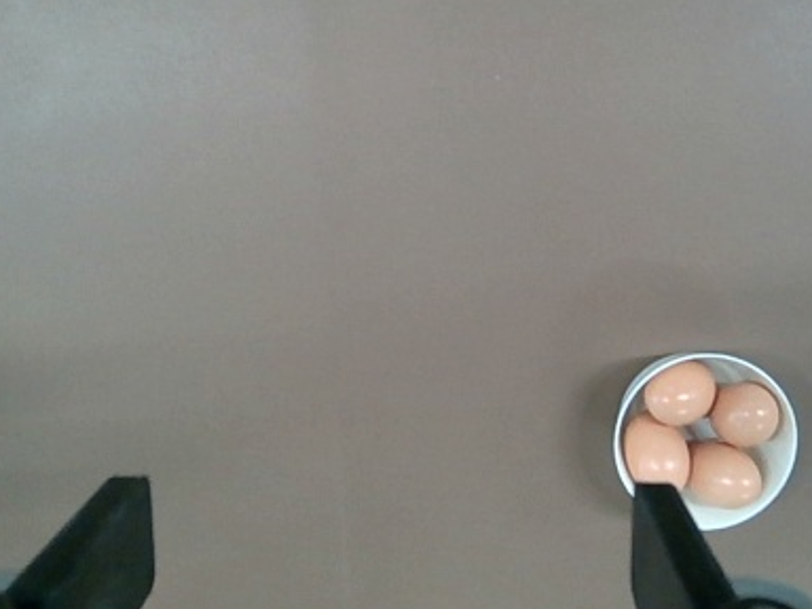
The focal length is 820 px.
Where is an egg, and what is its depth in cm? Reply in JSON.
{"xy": [681, 394], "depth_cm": 52.0}
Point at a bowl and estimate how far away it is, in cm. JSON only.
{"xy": [774, 457], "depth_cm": 53.3}
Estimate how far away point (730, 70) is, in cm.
55.1
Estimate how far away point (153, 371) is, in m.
0.576
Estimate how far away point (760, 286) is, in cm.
56.3
